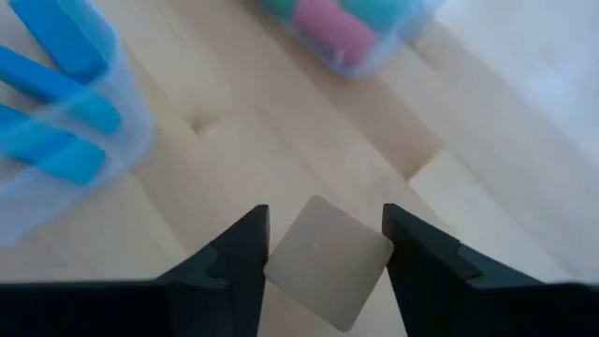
Is the flat tan square block seen at <328, 262> set back farther from the camera than the spot at <451, 92>?
No
Is the spot at <556, 113> set back farther from the camera than the spot at <356, 210>?
Yes
Is the spot at <187, 111> set back farther from the camera than the spot at <561, 135>?
No
I'd like the distance from the camera to the spot at <163, 87>.
0.218 m
What distance separates the flat tan square block seen at <328, 262> from the spot at <163, 87>?
0.187 m
What's the range from the camera to the spot at <360, 109>?
0.231 m
How far is the spot at <451, 92> to the spot at <360, 109>?
0.082 m
The spot at <187, 111> to the spot at <561, 135>, how far?
0.295 m
